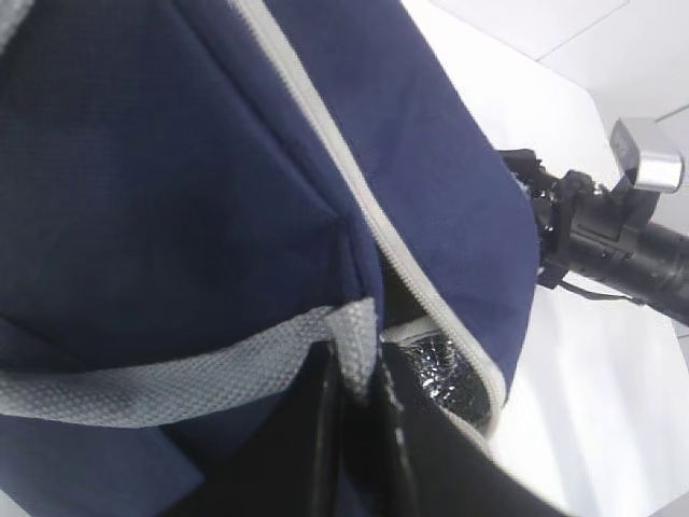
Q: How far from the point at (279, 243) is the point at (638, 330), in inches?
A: Around 29.1 inches.
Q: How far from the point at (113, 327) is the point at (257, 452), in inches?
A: Around 2.5 inches.
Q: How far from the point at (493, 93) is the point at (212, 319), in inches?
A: Around 23.8 inches.
